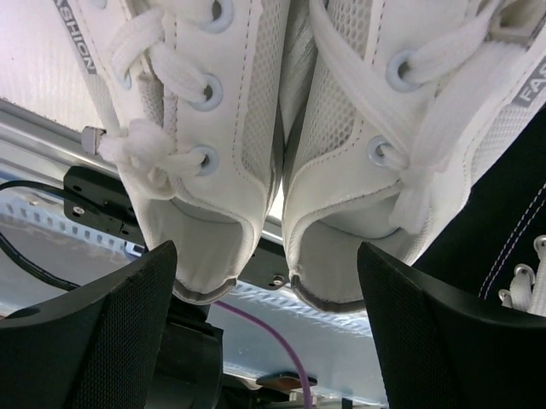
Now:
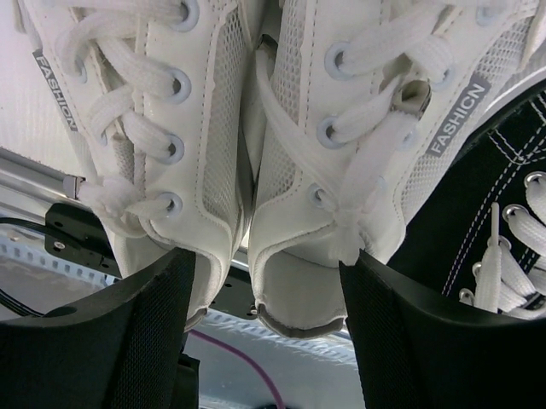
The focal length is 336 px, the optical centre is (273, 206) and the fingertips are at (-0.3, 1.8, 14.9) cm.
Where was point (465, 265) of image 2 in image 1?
[524, 238]
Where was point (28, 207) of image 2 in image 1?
[46, 170]
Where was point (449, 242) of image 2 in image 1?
[507, 213]
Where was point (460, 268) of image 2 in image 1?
[517, 242]
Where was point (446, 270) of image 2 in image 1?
[500, 244]
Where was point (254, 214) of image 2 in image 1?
[295, 175]
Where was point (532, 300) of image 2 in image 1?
out of view
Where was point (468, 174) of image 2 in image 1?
[542, 134]
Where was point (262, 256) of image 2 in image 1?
[303, 223]
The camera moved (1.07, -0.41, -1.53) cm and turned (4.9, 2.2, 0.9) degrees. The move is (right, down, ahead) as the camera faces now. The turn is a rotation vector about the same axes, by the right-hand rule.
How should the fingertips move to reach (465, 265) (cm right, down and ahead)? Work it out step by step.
In image 1: (524, 238)
Lens distortion: small
With the camera's turn undone = (524, 238) rotated by (-4.9, -2.2, -0.9) degrees = (508, 262)
Parallax in x = 508 - 465 = 43 px
Pixels from centre = 508 - 273 = 235 px
Depth = (focal length · move right - pixels from centre · move ahead) / parallax = (336 · 1.07 - 235 · (-1.53)) / 43 = (359.52 - (-359.55)) / 43 = 719.07 / 43 = 16.7 cm
Right of the camera = (x - centre x) · depth / focal length = (465 - 273) · 16.7 / 336 = 9.5 cm
Down from the camera = (y - centre y) · depth / focal length = (265 - 206) · 16.7 / 336 = 2.9 cm
Offset = (right, down, depth) - fingertips = (9.5, 2.9, 16.7) - (-0.3, 1.8, 14.9) = (9.8, 1.1, 1.8) cm
Would closing now pinch that exact spot? no
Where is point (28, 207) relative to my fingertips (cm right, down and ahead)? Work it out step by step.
In image 1: (46, 170)
Lens distortion: small
With the camera's turn undone = (46, 170) rotated by (-4.9, -2.2, -0.9) degrees = (28, 202)
Parallax in y = 202 - 207 = -5 px, too small to triangulate
Depth ≈ 25.7 cm
Right of the camera ≈ -19.0 cm
Down from the camera ≈ 0.1 cm
Offset = (right, down, depth) - fingertips = (-19.0, 0.1, 25.7) - (-0.3, 1.8, 14.9) = (-18.7, -1.7, 10.8) cm
Would closing now pinch that exact spot? no
